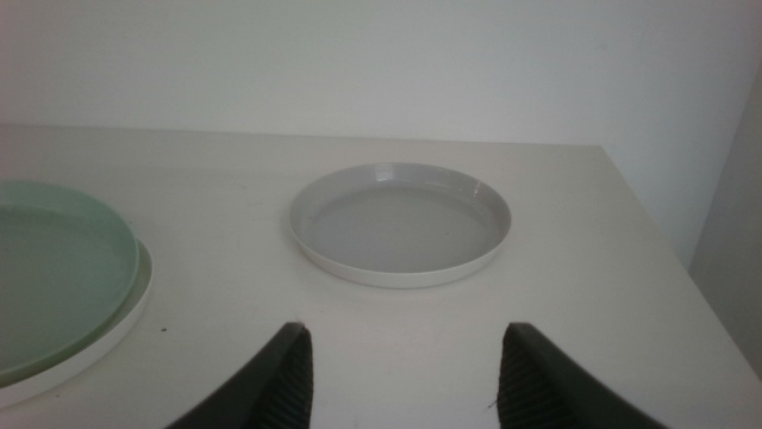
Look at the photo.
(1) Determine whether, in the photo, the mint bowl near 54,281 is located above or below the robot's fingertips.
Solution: Above.
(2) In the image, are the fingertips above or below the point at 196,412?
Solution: Above.
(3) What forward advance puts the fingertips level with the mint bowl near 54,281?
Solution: Approximately 25.3 centimeters.
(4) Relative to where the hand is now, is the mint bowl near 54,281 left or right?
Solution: Left.
